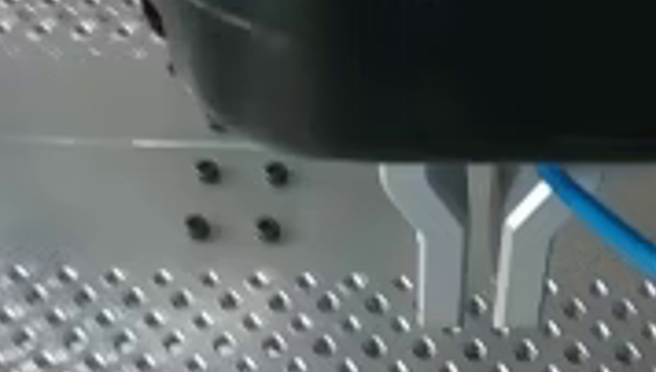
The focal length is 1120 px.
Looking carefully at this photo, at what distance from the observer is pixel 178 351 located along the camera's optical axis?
447 mm

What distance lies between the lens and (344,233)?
0.474 metres

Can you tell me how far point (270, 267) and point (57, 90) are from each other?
14.4 centimetres

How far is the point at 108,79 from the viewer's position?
53.5cm

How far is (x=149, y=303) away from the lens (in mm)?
461

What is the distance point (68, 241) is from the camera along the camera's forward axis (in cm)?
48.2

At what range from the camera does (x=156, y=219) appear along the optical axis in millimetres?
486

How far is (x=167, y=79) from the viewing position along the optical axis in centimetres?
53.3

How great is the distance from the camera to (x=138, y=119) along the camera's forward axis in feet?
1.704

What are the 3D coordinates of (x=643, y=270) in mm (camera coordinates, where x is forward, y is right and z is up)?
(452, 129, -35)

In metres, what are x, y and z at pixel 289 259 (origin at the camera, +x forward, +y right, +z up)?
(0.469, -0.016, -0.031)

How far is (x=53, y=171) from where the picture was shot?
0.506 metres

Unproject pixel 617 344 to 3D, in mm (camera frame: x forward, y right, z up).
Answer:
(434, 114, -62)
